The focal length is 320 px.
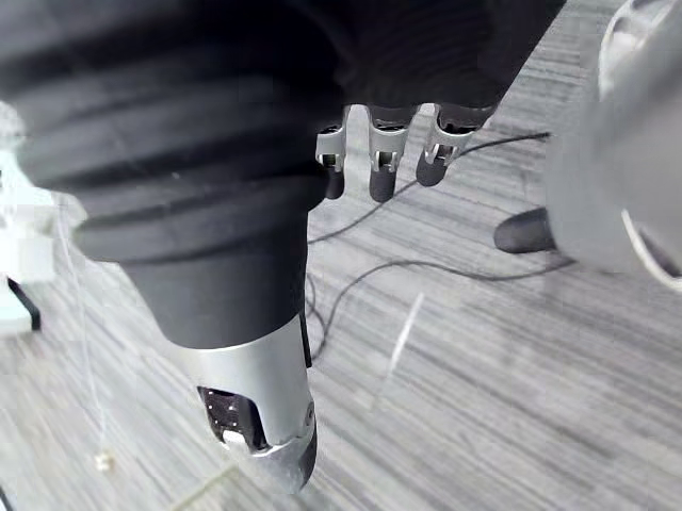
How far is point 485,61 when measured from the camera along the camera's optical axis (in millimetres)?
82

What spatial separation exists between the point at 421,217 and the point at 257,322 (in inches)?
24.59

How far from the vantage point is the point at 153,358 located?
1.252 m

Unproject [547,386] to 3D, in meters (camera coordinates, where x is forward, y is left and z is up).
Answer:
(0.560, -0.373, -0.209)

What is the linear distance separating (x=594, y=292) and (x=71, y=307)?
2098 millimetres

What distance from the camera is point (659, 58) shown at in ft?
0.404

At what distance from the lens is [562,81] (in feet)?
1.665

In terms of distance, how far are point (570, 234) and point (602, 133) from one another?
102 mm

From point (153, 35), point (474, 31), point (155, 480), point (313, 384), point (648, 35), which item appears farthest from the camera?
point (155, 480)

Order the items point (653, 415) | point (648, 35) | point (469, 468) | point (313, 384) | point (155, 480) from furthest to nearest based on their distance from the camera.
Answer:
point (155, 480)
point (313, 384)
point (469, 468)
point (653, 415)
point (648, 35)

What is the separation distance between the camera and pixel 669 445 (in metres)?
0.475

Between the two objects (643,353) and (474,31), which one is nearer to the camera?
(474,31)

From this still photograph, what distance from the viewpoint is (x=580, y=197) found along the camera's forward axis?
0.215 m

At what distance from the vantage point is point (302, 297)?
75 mm

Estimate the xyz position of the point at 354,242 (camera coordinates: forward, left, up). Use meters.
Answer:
(0.734, -0.049, 0.057)

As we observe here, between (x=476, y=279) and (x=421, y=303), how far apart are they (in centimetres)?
11.9

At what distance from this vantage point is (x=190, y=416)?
1166 millimetres

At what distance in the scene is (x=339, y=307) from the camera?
0.771 m

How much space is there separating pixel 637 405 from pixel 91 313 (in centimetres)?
192.5

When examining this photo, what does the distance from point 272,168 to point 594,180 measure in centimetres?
21.8

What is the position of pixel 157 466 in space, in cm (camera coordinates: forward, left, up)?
(135.6, 74.5, -84.7)

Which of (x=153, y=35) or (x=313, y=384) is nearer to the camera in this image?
(x=153, y=35)
